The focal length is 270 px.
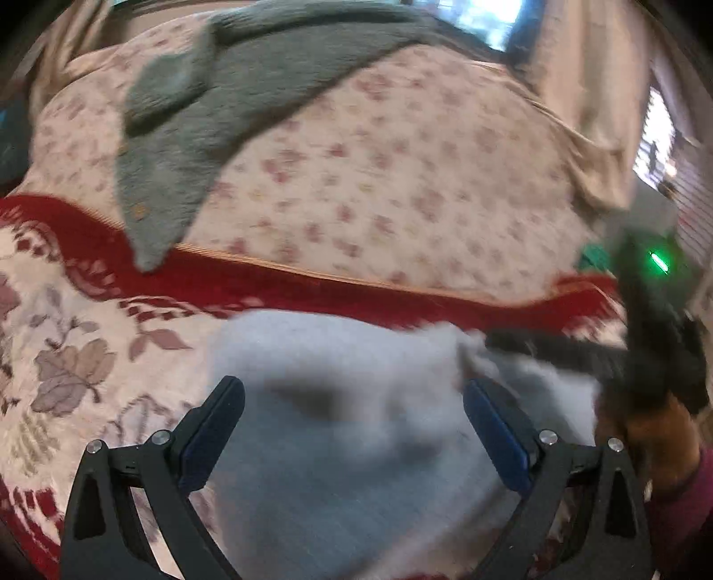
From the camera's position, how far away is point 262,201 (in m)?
0.375

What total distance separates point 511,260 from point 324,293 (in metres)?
0.409

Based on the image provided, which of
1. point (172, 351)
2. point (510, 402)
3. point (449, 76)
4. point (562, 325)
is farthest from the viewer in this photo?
point (562, 325)

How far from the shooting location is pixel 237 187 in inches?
14.32

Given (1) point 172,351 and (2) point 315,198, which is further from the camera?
(2) point 315,198

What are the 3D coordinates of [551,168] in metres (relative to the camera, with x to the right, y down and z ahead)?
(0.504, -0.334, 0.503)

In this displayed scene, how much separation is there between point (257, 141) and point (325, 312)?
0.300 meters

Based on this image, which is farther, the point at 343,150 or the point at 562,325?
the point at 562,325

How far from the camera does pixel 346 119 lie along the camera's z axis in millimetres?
383

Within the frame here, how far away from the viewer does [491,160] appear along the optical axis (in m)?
0.471

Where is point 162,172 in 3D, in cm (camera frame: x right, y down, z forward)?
(-27.4, -18.1, 29.1)

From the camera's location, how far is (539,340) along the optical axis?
15.0cm

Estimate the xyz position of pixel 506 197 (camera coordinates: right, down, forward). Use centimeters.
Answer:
(34.4, -22.9, 52.0)

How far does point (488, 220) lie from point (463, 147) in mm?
158

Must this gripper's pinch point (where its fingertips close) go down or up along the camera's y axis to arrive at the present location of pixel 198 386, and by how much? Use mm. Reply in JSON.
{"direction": "down", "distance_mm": 46}

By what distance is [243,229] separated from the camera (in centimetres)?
37.2

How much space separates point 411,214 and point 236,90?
1.152 feet

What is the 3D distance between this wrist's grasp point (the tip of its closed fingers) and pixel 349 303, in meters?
0.292

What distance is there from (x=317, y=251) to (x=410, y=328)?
19.3 centimetres

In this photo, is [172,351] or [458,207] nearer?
[172,351]

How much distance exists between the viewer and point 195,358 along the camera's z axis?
244 millimetres

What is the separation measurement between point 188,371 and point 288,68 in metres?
0.441

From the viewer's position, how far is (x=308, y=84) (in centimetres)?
32.5

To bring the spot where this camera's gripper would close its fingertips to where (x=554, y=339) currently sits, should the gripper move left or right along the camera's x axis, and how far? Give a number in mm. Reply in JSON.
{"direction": "right", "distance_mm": 130}

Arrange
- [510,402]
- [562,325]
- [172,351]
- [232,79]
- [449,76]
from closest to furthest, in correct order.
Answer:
[510,402], [172,351], [232,79], [449,76], [562,325]

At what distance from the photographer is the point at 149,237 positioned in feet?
1.012

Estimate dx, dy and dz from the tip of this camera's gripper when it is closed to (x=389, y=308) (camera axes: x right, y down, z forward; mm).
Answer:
(57, -20, 309)
